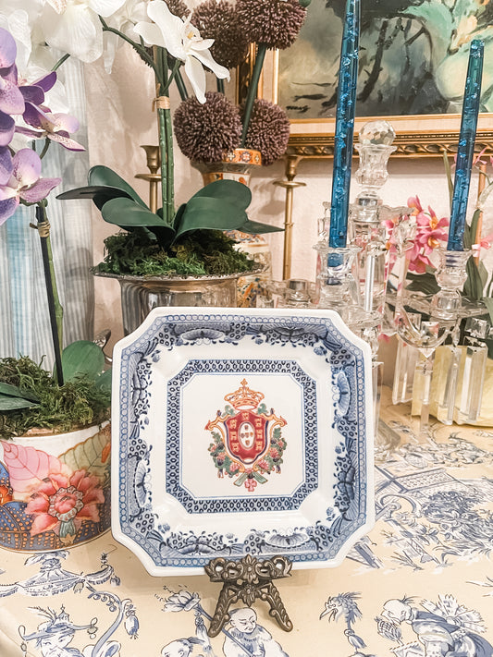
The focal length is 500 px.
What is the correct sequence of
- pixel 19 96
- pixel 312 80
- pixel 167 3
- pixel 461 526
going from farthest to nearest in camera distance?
pixel 312 80 > pixel 167 3 > pixel 461 526 > pixel 19 96

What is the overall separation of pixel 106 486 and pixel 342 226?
363 mm

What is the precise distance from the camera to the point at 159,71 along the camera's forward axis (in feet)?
1.94

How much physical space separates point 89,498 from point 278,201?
2.40ft

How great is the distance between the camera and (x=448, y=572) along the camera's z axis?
477 millimetres

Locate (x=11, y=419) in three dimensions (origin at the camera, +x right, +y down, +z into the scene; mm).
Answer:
(-220, 86, 470)

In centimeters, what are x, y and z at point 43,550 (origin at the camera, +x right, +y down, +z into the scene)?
(-20, 22, 49)

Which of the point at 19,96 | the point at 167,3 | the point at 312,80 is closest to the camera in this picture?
the point at 19,96

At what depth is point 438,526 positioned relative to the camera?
555 mm

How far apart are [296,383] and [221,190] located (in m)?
0.28

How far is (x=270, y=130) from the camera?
2.70ft

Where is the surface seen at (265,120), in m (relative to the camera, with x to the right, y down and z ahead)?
(0.03, -0.34, 0.82)

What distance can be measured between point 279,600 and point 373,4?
93 centimetres

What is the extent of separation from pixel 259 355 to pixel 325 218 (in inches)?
10.8

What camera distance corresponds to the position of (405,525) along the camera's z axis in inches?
21.9

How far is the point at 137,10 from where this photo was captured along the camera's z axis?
1.73ft

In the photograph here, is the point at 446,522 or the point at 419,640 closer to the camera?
the point at 419,640

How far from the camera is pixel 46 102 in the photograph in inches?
18.6

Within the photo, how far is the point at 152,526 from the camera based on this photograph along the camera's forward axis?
17.0 inches

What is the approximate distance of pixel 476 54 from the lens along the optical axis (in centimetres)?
59

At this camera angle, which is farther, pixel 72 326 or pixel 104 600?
pixel 72 326

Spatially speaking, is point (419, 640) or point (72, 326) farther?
point (72, 326)

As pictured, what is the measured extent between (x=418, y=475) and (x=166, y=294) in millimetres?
407
